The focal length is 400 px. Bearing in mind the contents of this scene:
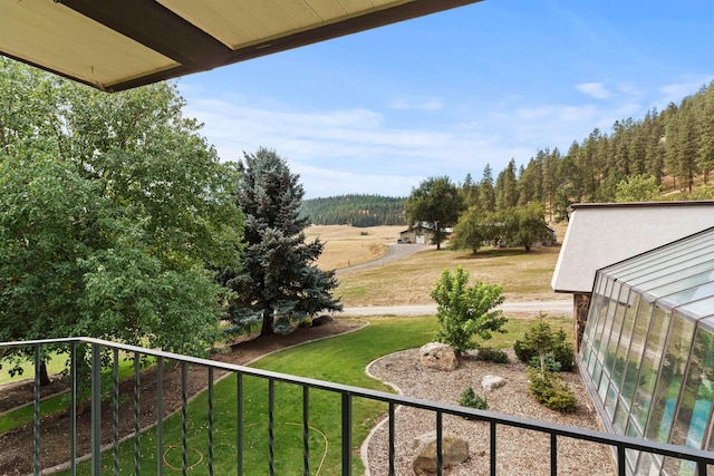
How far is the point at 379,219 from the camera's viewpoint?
25547 mm

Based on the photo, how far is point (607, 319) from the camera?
21.9 ft

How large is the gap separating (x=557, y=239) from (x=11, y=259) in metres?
19.2

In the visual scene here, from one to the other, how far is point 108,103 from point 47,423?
605cm

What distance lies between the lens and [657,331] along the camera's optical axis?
431 cm

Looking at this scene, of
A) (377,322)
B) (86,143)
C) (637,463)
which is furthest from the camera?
(377,322)

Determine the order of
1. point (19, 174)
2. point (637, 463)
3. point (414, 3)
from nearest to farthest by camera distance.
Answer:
point (414, 3)
point (637, 463)
point (19, 174)

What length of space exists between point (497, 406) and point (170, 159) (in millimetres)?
7589

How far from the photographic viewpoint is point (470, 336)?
31.6 ft

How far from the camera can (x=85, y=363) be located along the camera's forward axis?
6.73 meters

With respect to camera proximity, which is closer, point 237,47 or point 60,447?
point 237,47

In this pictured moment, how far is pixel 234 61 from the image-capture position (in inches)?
57.5

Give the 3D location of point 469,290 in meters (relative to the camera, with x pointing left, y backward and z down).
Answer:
(-2.79, -9.91, 1.30)

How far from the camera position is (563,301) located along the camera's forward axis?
1477 centimetres

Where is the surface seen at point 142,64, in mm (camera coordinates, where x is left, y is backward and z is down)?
(808, -1501, -655)

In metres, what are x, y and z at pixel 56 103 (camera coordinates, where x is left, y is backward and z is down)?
(5.56, -7.38, -2.50)

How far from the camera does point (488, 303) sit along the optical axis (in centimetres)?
960

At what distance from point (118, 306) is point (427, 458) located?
499cm

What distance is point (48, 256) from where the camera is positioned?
645 centimetres

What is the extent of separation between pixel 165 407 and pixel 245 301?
453 centimetres

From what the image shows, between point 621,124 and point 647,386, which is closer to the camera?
point 647,386

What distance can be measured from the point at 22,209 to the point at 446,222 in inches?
702

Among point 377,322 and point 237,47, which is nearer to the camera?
point 237,47
